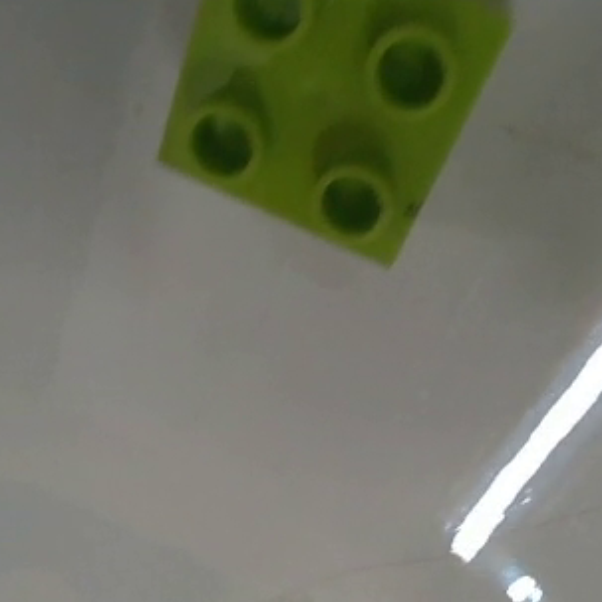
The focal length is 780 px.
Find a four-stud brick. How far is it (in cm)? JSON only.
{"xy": [332, 84], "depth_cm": 8.4}
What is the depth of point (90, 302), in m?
0.128
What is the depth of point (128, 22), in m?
0.102
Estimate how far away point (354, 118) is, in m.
0.086
